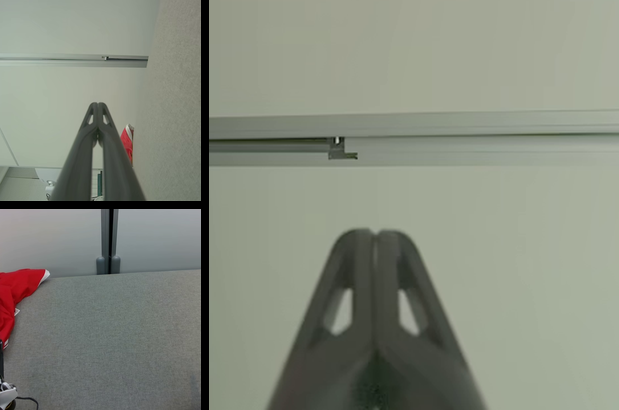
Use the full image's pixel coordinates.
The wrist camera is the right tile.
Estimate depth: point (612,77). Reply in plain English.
The camera sees point (612,77) at a depth of 29.1in.
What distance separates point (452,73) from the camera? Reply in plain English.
The estimated depth of point (452,73) from the camera is 28.7in.
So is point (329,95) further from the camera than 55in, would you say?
No.
